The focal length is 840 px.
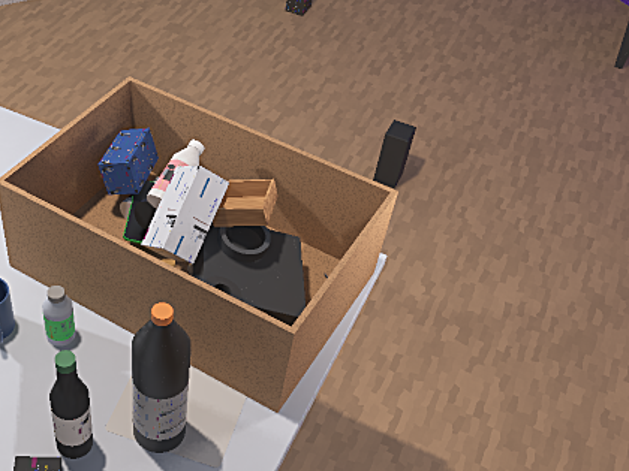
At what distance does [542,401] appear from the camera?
8.346 ft

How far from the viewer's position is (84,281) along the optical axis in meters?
1.484

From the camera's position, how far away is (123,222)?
1.707 metres

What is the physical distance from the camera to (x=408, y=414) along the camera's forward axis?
95.84 inches

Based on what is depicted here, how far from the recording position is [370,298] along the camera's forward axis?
273.3 cm

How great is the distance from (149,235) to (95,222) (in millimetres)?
257

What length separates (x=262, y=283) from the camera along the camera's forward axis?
1516 mm

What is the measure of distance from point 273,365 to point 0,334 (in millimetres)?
474

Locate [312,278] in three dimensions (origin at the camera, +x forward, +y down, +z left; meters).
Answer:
(1.671, 0.086, 0.005)

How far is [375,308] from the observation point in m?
2.704

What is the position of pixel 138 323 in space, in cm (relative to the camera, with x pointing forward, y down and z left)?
(148.1, 15.8, 31.5)

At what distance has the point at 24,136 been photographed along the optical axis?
1857 millimetres

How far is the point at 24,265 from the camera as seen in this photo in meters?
1.552

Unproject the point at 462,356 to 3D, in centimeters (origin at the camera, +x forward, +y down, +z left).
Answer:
(261.8, 36.9, -44.3)
